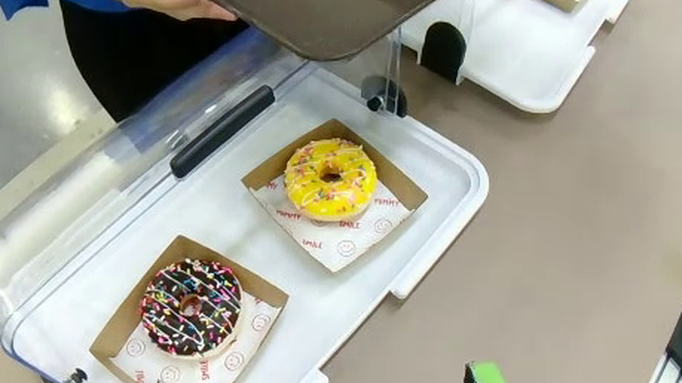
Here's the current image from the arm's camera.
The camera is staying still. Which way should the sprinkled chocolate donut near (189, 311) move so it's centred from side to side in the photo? right
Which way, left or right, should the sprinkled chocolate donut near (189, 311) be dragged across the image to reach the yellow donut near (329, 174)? right
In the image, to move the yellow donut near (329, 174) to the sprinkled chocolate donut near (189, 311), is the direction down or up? down
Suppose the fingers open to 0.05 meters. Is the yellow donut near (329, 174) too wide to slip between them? yes
